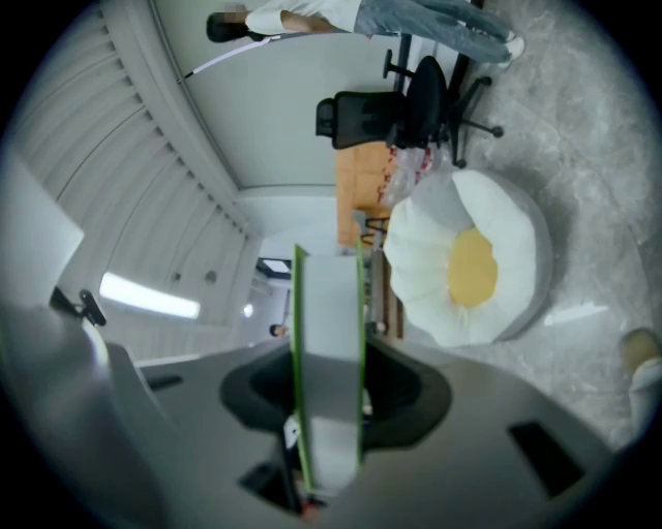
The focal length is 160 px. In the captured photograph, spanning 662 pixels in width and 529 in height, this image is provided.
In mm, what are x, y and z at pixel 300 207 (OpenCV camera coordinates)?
(-502, -783, 2158)

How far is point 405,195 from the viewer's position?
53.59 inches

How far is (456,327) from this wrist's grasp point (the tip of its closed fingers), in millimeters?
755

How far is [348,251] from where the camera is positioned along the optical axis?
3.108 meters

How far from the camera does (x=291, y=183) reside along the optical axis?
1993 millimetres

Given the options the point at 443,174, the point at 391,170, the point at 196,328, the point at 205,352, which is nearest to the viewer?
the point at 443,174

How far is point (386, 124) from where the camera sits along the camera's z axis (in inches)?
34.03

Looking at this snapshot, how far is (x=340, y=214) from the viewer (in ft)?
7.015

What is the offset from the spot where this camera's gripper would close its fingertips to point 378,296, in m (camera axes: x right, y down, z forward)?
(0.696, 0.509, 2.306)

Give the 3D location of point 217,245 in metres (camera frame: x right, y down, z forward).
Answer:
(-1.846, -0.247, 2.104)

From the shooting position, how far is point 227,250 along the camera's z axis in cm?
234.7

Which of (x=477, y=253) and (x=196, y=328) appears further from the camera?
(x=196, y=328)

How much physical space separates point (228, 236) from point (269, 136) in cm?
175.6

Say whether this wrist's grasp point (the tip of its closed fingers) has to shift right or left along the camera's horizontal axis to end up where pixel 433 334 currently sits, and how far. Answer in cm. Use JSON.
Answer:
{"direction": "right", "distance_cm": 51.0}

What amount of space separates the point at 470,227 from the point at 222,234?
2.962m

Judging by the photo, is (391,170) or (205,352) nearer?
(391,170)

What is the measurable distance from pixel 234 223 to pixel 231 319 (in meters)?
1.696

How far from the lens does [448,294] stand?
0.697 metres

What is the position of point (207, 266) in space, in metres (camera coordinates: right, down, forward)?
(-1.876, 0.074, 1.911)

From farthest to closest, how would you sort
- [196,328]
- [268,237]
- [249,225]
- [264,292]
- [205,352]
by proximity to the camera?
[264,292] > [268,237] > [249,225] > [205,352] > [196,328]

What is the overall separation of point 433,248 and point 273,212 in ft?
7.505

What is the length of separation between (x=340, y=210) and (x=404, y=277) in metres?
1.461

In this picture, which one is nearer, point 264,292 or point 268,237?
point 268,237

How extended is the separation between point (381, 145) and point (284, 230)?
7.095 feet

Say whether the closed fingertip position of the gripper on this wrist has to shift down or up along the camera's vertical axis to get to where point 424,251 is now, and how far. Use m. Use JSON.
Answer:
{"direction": "up", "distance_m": 0.105}

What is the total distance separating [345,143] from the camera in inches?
39.26

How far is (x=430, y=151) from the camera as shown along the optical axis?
974mm
